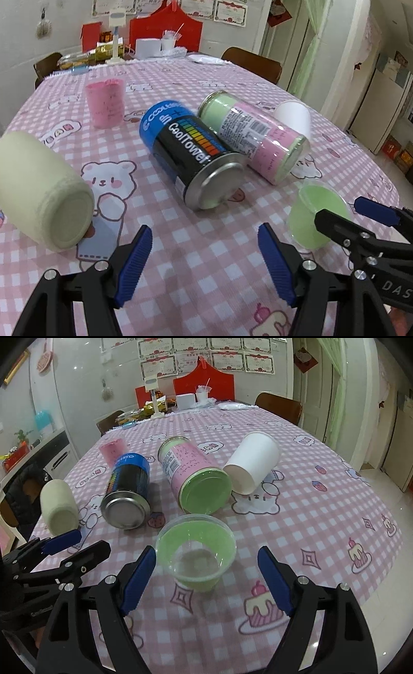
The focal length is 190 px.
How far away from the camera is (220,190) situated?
15.6 centimetres

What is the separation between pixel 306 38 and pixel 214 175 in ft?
7.945

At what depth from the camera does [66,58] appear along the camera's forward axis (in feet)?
1.725

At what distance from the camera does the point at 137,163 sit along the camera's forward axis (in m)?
0.211

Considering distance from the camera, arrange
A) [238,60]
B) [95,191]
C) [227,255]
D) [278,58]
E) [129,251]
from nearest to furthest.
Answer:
[129,251], [227,255], [95,191], [238,60], [278,58]

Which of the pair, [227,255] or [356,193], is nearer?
[227,255]

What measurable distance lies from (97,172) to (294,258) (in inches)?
7.97

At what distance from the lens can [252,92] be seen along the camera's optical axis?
49.8 centimetres

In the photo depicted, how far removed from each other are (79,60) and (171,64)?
0.397 meters

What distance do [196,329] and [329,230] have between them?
11.9 cm

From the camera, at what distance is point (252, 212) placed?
18.7 centimetres

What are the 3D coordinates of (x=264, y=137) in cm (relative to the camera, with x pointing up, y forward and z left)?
(3.3, 19.4, -6.1)

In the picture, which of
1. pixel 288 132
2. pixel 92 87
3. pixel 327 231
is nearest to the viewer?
pixel 327 231

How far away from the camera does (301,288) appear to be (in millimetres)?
60

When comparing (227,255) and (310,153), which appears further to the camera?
(310,153)

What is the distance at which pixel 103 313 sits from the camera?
0.146 feet

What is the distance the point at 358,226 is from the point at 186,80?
50.2 centimetres

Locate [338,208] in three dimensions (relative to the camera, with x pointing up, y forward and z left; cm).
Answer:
(-3.9, 15.3, -13.1)

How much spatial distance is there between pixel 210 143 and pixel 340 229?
117mm

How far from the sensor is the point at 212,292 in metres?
0.120

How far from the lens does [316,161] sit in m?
0.287

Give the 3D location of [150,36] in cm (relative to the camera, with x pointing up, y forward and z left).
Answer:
(71.8, 81.7, 29.7)
